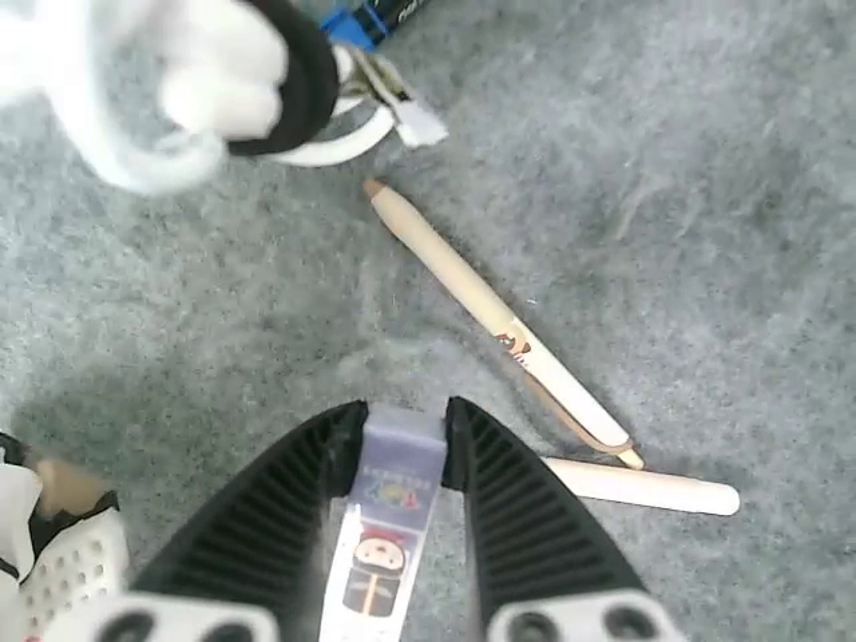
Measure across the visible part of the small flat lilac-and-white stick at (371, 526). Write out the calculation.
Actual size ≈ 1.7 cm
Endpoints: (342, 520), (424, 539)
Apparent size = √((424 - 342)² + (539 - 520)²) = 84 px
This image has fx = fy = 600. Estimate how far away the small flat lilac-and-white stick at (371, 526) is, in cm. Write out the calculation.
Distance from the camera = focal length · actual size / apparent size = 600 · 1.7 / 84 = 12.1 cm
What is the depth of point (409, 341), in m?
0.221
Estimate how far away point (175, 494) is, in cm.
24.3
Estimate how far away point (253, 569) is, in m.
0.086
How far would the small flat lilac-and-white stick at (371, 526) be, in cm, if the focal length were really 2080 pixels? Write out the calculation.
Distance from the camera = focal length · actual size / apparent size = 2080 · 1.7 / 84 = 42.1 cm
